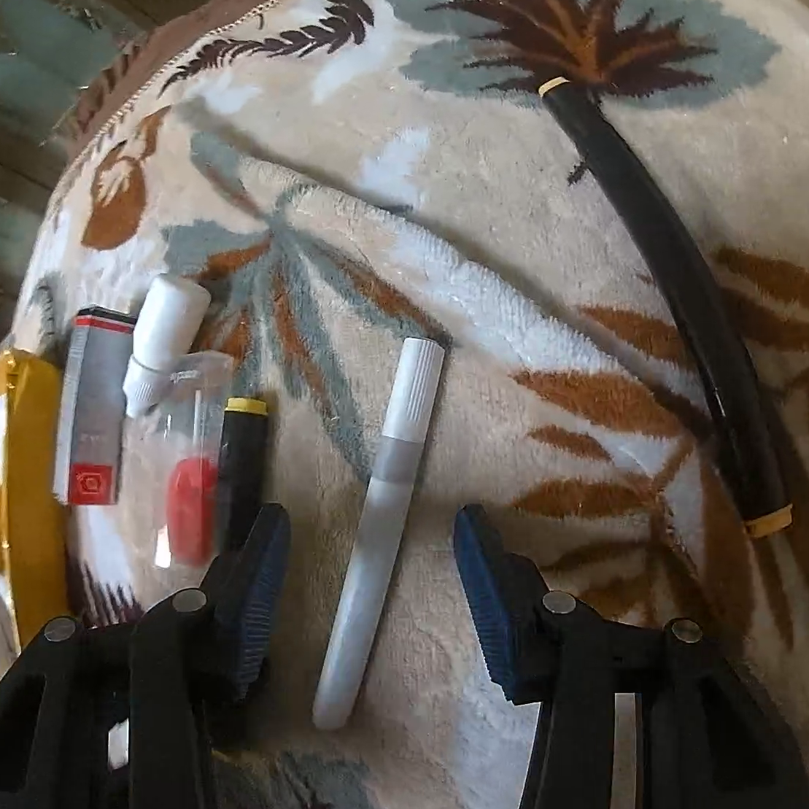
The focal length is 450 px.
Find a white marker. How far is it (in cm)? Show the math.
Location: (386, 511)
Endpoints: (356, 529), (401, 541)
Apparent size = √((401 − 356)² + (541 − 529)²) = 47 px
Actual size ≈ 1.3 cm
Distance from the camera = focal length × actual size / apparent size = 450 × 1.3 / 47 = 12.4 cm
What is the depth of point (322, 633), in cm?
13.2
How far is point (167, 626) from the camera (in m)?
0.069
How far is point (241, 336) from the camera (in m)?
0.168
